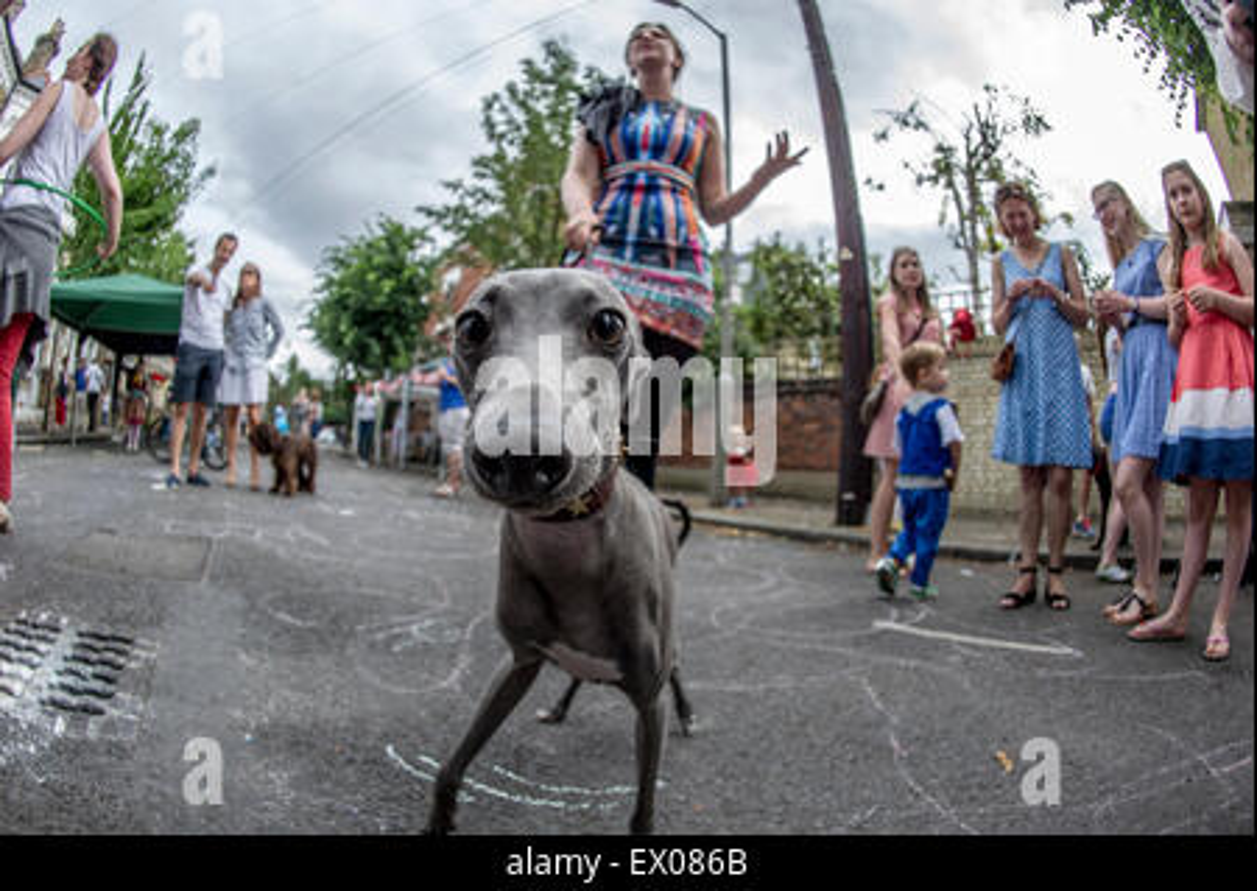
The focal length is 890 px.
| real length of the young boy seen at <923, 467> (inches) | 31.2 |
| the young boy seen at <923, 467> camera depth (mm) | 2792 |
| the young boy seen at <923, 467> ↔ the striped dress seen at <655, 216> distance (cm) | 135.7 |
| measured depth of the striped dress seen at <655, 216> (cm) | 333.8 |
